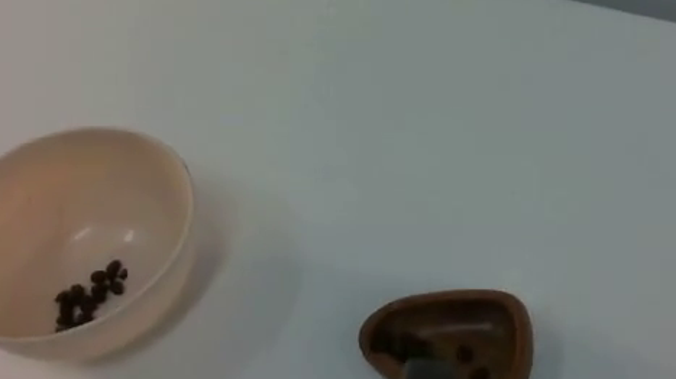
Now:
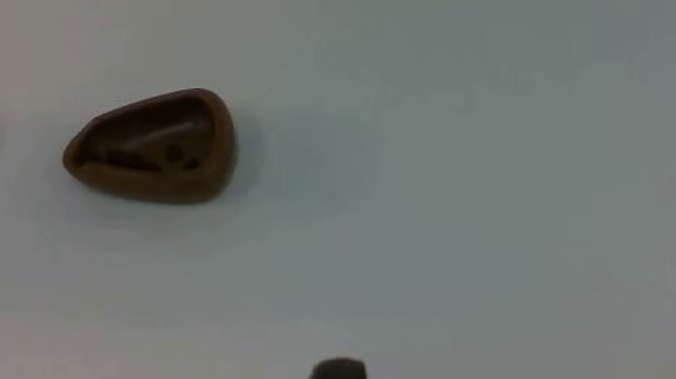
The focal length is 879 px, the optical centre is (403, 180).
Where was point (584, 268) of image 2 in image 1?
out of view
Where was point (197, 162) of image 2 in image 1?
[487, 373]
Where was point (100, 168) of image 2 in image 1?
[393, 364]
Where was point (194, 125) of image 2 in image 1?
[492, 328]
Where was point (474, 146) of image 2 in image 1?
out of view
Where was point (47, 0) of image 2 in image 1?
[372, 127]
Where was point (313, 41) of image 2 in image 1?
[634, 245]
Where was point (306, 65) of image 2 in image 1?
[621, 275]
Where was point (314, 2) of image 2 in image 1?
[643, 194]
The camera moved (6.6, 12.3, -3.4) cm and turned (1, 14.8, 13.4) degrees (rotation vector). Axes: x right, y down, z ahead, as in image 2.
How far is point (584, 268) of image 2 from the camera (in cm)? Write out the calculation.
In image 1: out of view, so can't triangulate
Depth by eye ≈ 45.6 cm
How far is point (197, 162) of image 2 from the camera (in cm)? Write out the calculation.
In image 1: (487, 373)
Lens distortion: small
With the camera's turn undone = (487, 373) rotated by (-1, -14.8, -13.4) degrees = (305, 391)
Shift in y = 391 − 162 = 229 px
Pixels from centre = 391 − 180 = 211 px
Depth = (focal length × move down − pixels from centre × move ahead) / shift = (879 × 12.3 − 211 × (-3.4)) / 229 = (10811.7 − (-717.4)) / 229 = 11529.1 / 229 = 50.3 cm
